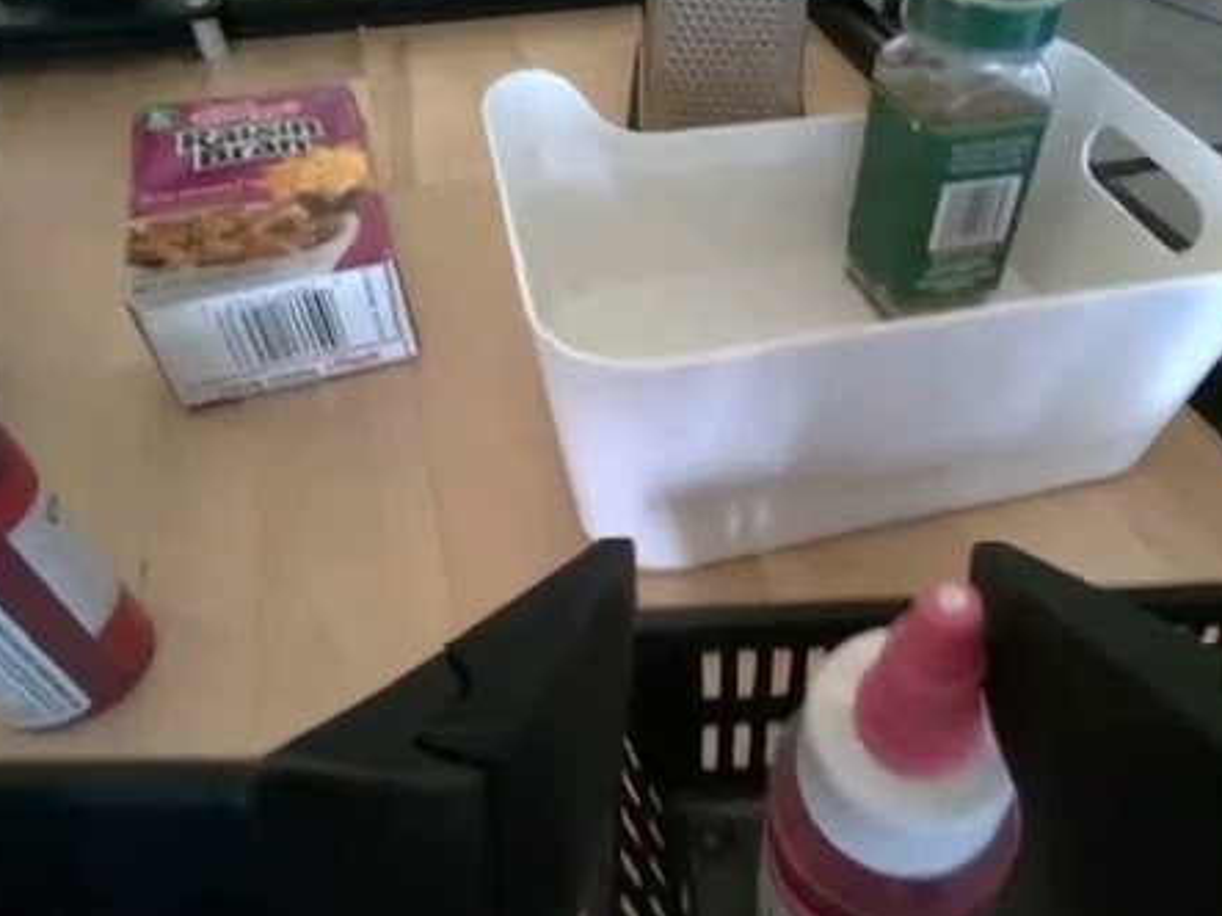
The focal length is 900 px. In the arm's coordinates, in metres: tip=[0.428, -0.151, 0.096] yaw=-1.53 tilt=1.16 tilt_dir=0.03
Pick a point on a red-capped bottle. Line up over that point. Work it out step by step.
Red-capped bottle: pixel (892, 782)
Where the gripper would land: (762, 890)
Error right in the picture ≈ 0.010 m
Error up in the picture ≈ -0.018 m (measured parallel to the ground, though from here the point appears above the landing spot)
Picture right, in the arm's axes = (cos(yaw), sin(yaw)) = (cos(-1.53), sin(-1.53)) = (0.041, -0.999)
Picture up, in the arm's axes = (-sin(yaw), cos(yaw)) = (0.999, 0.041)
Move = error right * picture right + error up * picture up = 0.010 * (0.041, -0.999) + (-0.018) * (0.999, 0.041) = (-0.018, -0.011) m
Target = tip + move = (0.428, -0.151) + (-0.018, -0.011) = (0.410, -0.162) m
Distance to move = sqrt((-0.018)^2 + (-0.011)^2) = 0.021 m
Already lined up (within 0.02 m)? 0.021 >= 0.02, so no
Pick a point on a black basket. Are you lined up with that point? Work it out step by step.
Black basket: pixel (674, 696)
Where the gripper would land: (762, 890)
Error right in the picture ≈ -0.019 m
Error up in the picture ≈ 0.025 m
Picture right, in the arm's axes = (cos(yaw), sin(yaw)) = (cos(-1.53), sin(-1.53)) = (0.041, -0.999)
Picture up, in the arm's axes = (-sin(yaw), cos(yaw)) = (0.999, 0.041)
Move = error right * picture right + error up * picture up = -0.019 * (0.041, -0.999) + 0.025 * (0.999, 0.041) = (0.024, 0.020) m
Target = tip + move = (0.428, -0.151) + (0.024, 0.020) = (0.452, -0.131) m
Distance to move = sqrt(0.024^2 + 0.020^2) = 0.031 m
Lined up (within 0.02 m)? 0.031 >= 0.02, so no
